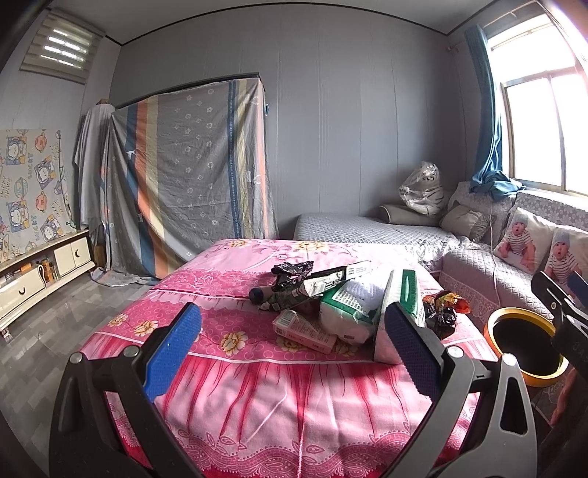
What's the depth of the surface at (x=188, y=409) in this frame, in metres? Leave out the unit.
0.186
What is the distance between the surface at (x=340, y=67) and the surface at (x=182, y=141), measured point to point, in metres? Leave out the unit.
1.686
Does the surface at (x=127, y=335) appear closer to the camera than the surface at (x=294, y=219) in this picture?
Yes
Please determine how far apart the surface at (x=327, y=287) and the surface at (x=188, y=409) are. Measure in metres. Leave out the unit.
0.268
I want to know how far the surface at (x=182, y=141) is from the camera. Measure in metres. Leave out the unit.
1.486
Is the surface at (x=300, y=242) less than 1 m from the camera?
Yes
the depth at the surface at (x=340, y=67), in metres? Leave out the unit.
1.766
